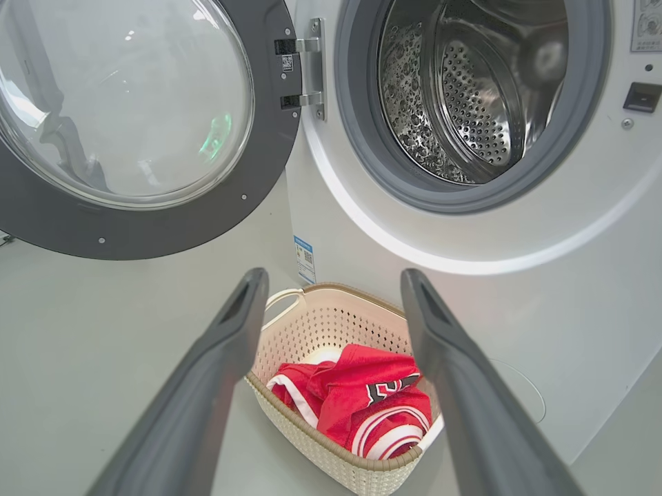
Can you see whether the spot at pixel (355, 107) or the basket near (322, 323) is farther from the camera?
1: the spot at pixel (355, 107)
2: the basket near (322, 323)
2
Between the white washing machine near (570, 275) and the steel drum near (472, 89), which is nearer the lens?
1: the steel drum
2: the white washing machine
2
What's the z-distance of the spot at pixel (594, 316) from the camera?
1: 34.3 cm
2: 16.5 cm
1
If I drew a straight line from the steel drum near (472, 89) to the basket near (322, 323), how long would it be?
1: 27.8 cm
2: 13.6 cm
3: 56.8 cm
4: 6.7 cm
3
Please report the distance between the lens and the spot at pixel (354, 21).
1: 91.7 cm
2: 44.7 cm
2
